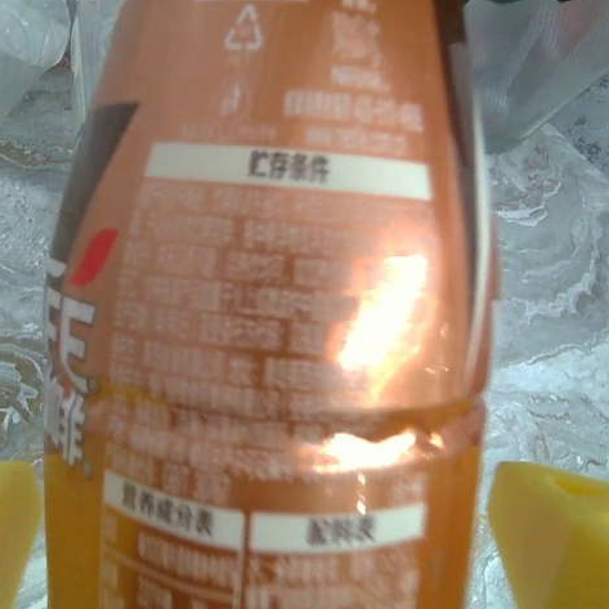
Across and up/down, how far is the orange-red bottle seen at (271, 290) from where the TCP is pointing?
0.1 centimeters to the right, 4.9 centimeters up
